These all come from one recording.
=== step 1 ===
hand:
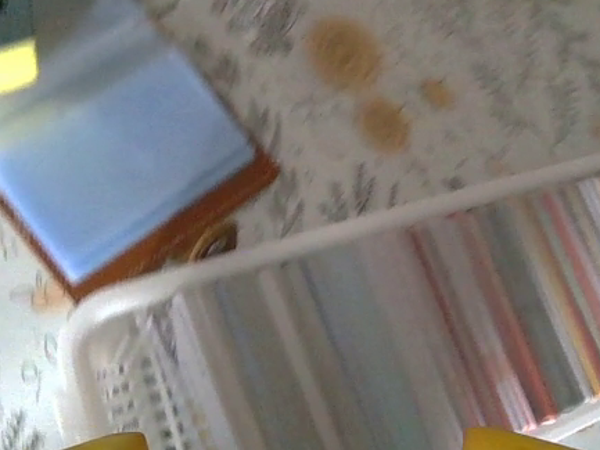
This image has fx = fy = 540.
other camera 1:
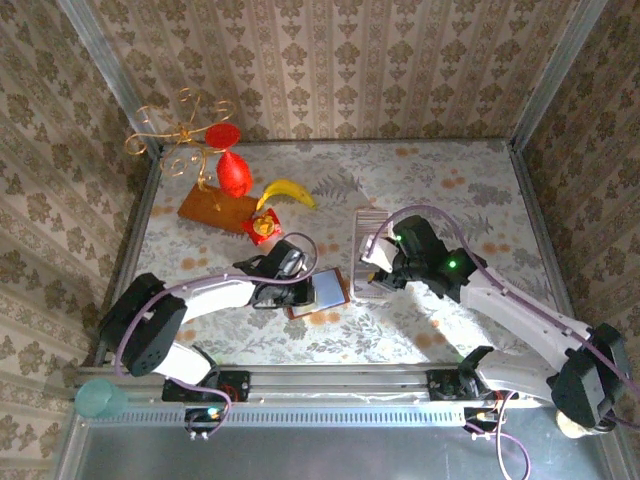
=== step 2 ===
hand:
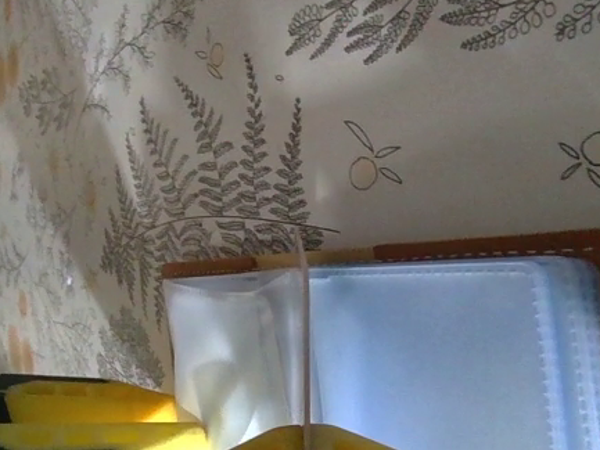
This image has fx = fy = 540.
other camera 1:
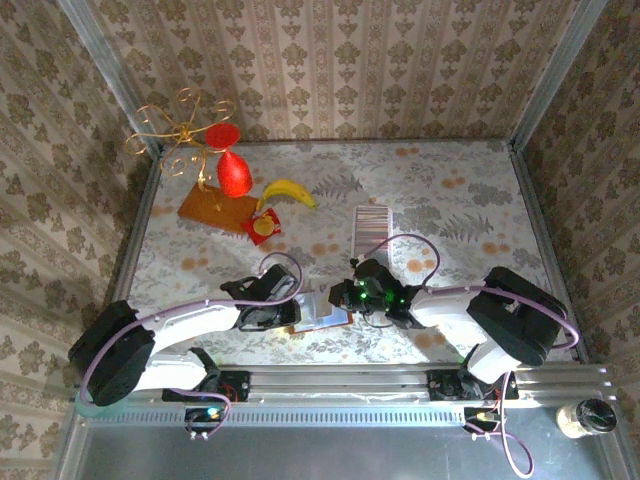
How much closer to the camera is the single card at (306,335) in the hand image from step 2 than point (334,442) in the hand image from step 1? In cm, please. 4.5 cm.
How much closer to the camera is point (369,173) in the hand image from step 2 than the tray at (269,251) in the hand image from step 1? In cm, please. 7.4 cm.
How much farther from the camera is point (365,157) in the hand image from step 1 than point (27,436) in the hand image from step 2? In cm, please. 12.2 cm.
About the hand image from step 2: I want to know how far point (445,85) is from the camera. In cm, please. About 10.9 cm.
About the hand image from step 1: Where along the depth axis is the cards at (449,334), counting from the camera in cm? About 19.3 cm.
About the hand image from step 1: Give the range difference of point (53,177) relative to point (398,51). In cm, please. About -6.9 cm.
